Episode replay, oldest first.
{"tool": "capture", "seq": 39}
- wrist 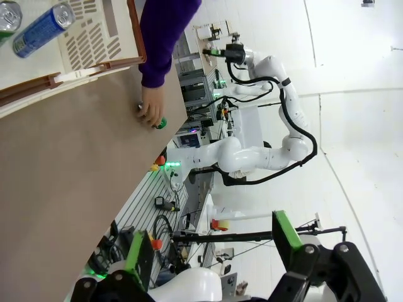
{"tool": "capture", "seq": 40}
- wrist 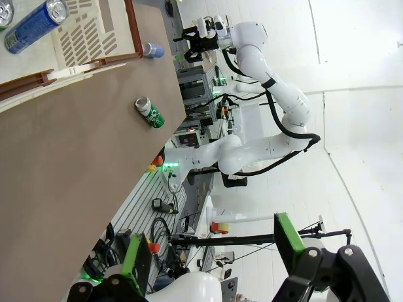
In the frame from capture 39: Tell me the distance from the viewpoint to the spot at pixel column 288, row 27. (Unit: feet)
9.0 feet
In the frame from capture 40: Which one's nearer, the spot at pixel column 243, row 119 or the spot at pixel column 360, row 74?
the spot at pixel column 243, row 119
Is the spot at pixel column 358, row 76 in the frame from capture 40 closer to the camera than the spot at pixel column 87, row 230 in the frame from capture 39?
no
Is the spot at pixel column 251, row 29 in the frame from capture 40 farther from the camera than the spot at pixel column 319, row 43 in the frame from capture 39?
no
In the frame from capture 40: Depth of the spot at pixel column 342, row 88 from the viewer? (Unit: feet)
9.9 feet
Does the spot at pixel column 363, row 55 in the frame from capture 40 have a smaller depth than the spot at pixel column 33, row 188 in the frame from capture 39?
no
